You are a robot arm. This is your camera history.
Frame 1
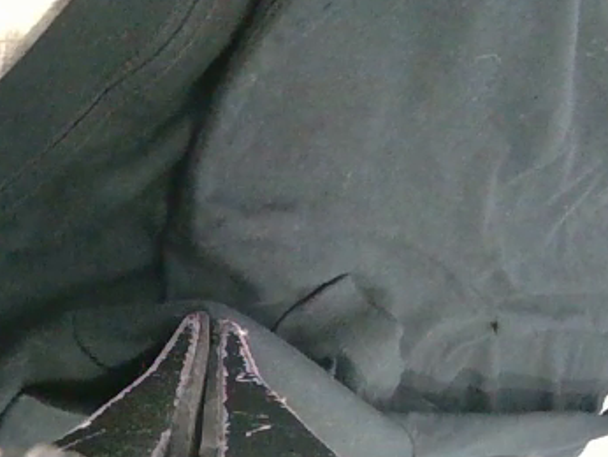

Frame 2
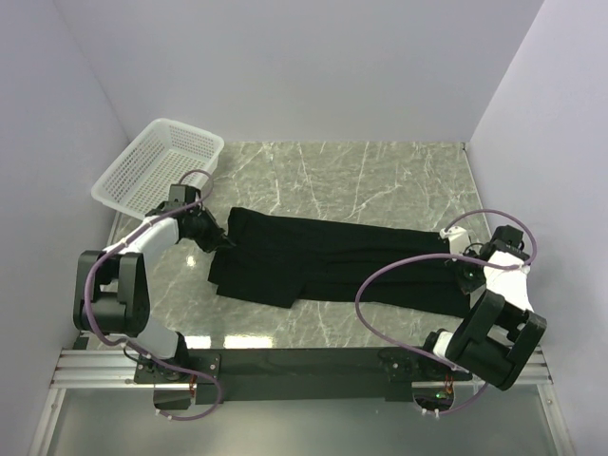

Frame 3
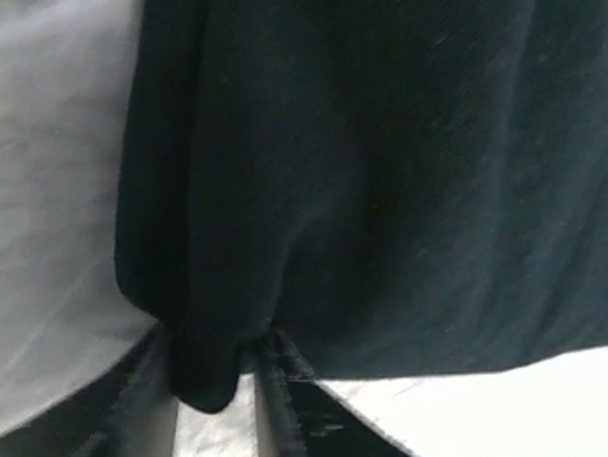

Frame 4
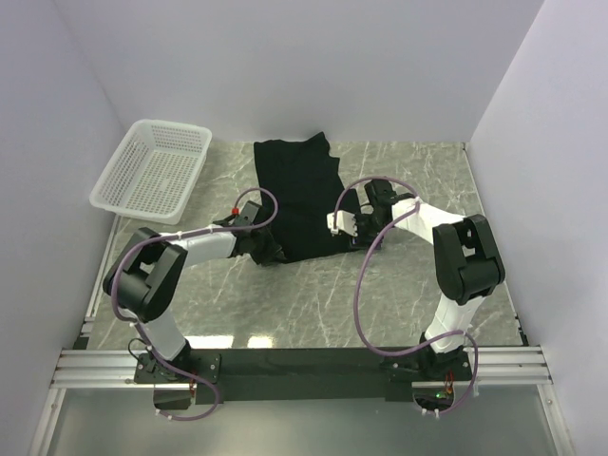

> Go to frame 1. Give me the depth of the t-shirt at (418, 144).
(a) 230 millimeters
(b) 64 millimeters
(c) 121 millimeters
(a)
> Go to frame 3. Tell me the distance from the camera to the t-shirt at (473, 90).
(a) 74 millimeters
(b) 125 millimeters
(b)
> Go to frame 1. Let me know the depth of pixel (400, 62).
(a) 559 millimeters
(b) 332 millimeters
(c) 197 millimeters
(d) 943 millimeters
(c)
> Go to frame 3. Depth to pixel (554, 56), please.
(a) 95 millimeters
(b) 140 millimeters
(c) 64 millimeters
(b)
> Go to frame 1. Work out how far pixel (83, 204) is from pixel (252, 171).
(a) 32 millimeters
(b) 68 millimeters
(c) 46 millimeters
(c)
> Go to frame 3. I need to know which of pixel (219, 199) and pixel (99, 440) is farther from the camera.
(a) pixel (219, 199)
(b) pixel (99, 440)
(a)
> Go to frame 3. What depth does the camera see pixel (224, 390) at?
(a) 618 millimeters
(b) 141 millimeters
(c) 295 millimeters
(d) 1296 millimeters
(b)
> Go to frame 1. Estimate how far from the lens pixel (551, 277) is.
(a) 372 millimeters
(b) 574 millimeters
(a)
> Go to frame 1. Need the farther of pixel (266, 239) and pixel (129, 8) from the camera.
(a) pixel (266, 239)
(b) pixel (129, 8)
(a)
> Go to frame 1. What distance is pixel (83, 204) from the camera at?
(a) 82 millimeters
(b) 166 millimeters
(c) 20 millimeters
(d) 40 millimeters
(b)
